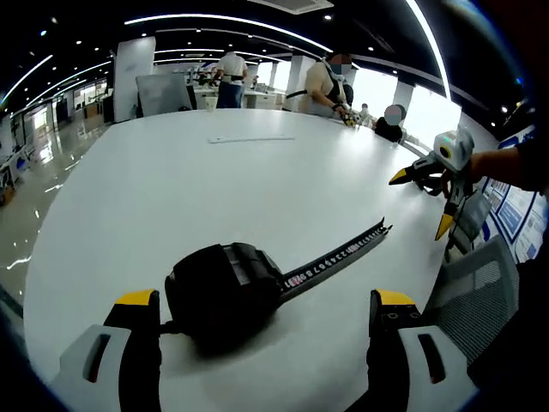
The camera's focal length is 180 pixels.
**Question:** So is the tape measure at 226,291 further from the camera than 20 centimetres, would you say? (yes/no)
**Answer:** no

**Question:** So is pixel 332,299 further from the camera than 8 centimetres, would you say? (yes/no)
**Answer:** yes

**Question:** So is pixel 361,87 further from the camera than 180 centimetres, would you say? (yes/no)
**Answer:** yes

